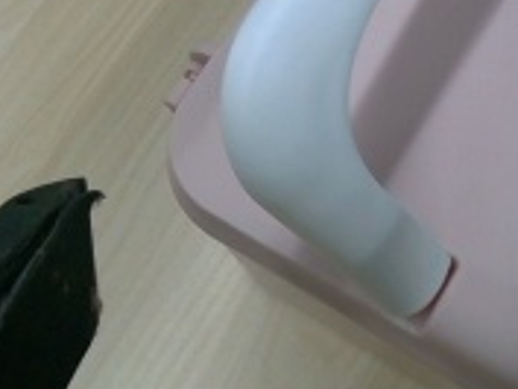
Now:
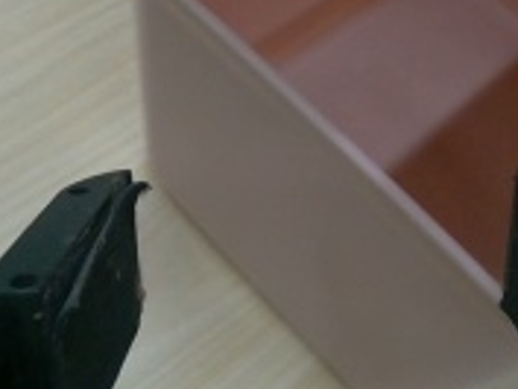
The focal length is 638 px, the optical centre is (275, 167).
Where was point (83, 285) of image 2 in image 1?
on the gripper
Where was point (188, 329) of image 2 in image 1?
out of view
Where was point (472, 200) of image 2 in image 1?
out of view
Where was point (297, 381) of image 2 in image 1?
out of view
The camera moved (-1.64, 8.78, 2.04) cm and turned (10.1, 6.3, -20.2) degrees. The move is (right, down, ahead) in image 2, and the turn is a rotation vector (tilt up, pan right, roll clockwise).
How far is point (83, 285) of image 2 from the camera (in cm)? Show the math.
In image 1: it moves with the camera, so can't triangulate
Depth: about 7.5 cm
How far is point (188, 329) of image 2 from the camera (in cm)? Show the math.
In image 1: out of view, so can't triangulate
Depth: about 23.5 cm
